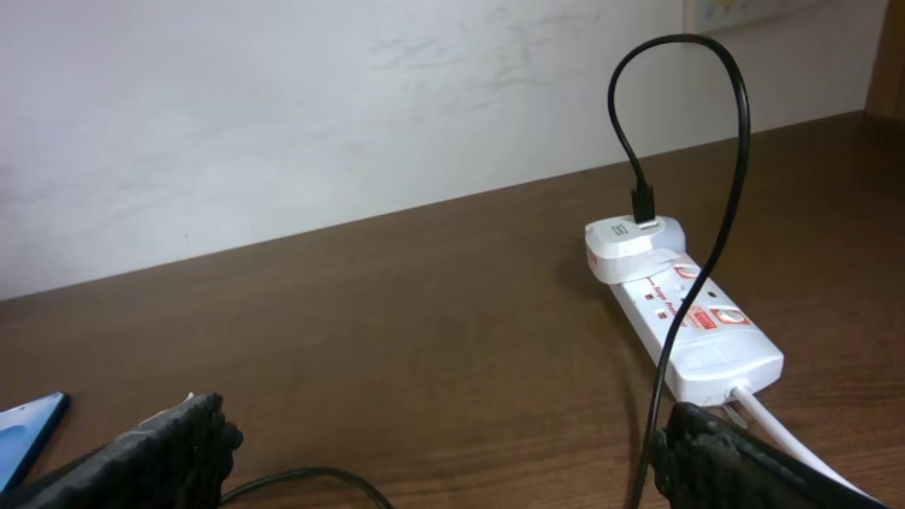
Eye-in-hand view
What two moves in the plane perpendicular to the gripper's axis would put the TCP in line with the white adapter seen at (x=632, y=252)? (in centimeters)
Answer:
13.7 cm to the right, 7.2 cm down
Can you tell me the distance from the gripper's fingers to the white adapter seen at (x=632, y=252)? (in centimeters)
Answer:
28.9 cm
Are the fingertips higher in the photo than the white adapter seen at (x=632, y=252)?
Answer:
no
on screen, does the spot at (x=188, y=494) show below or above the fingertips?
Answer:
below
